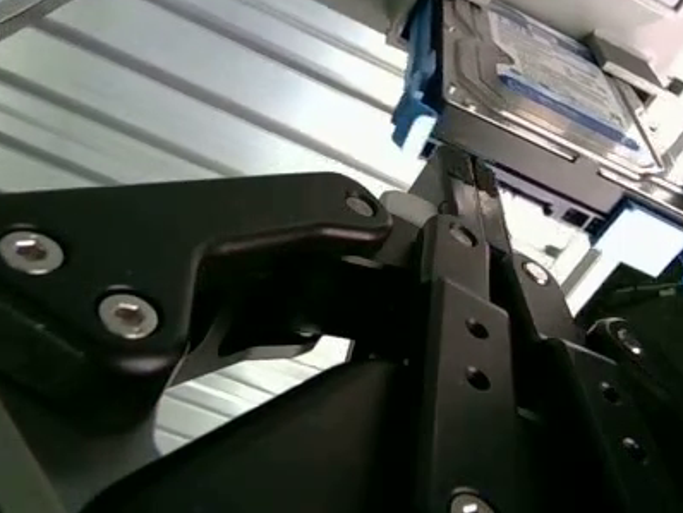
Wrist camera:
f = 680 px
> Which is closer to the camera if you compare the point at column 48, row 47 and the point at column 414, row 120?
point at column 414, row 120
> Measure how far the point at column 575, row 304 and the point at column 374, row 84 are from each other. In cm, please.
19.3
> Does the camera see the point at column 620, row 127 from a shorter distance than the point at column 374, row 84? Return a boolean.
True
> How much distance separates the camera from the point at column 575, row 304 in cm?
42.7
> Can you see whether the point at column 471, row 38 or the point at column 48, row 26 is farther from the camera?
point at column 48, row 26
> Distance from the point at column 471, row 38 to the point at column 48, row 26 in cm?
23.5
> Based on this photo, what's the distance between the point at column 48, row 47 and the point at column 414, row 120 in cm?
26.1
